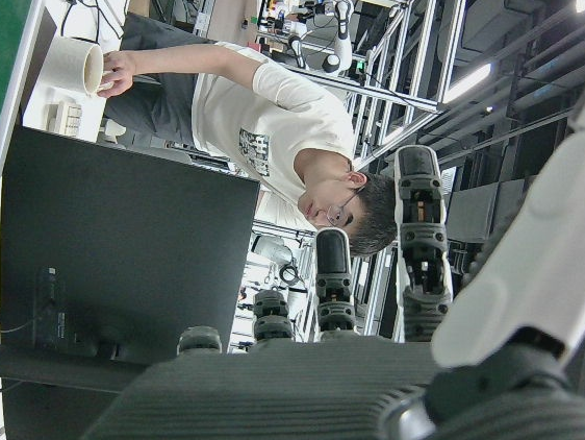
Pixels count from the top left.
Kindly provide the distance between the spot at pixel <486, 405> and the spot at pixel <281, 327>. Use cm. 15.9 cm
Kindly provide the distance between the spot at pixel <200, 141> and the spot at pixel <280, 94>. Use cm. 36.0 cm
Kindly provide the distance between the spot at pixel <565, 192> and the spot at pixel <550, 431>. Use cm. 3.9 cm
